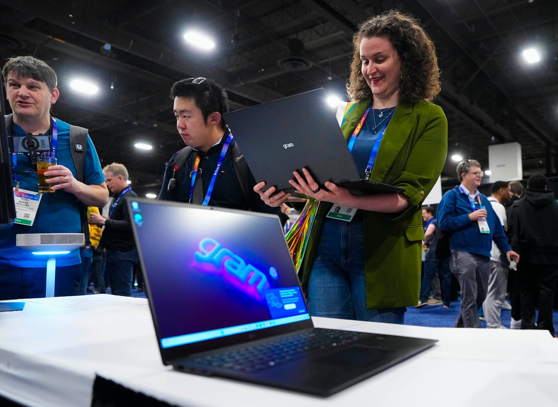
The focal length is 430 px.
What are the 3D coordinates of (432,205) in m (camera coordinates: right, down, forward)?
(4.63, 0.06, 12.91)

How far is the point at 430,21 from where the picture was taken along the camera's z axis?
640 cm

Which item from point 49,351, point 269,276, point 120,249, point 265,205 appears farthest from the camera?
point 120,249

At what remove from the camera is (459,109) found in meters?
9.45

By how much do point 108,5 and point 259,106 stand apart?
21.8ft

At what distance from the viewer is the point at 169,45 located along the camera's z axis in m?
7.50

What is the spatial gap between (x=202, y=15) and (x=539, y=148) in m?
13.1

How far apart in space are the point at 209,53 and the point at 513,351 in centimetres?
723

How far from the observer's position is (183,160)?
182 centimetres

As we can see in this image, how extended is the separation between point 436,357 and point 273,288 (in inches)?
10.6

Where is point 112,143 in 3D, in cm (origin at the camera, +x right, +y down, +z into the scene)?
(-511, -183, 1318)

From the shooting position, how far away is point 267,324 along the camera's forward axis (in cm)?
67

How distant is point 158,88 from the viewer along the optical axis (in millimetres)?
9281

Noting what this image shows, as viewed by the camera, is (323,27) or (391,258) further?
(323,27)

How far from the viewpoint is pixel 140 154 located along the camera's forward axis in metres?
14.9

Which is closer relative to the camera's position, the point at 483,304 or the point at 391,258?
the point at 391,258

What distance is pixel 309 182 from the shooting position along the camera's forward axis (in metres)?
1.05

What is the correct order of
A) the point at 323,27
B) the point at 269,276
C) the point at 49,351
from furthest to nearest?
1. the point at 323,27
2. the point at 269,276
3. the point at 49,351

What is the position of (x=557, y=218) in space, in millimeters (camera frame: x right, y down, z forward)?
(2348, 129, 3609)

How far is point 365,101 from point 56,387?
114cm

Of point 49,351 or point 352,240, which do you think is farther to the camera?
point 352,240

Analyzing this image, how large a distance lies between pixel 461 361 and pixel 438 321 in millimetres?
4291

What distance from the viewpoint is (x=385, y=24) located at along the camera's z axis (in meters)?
1.25
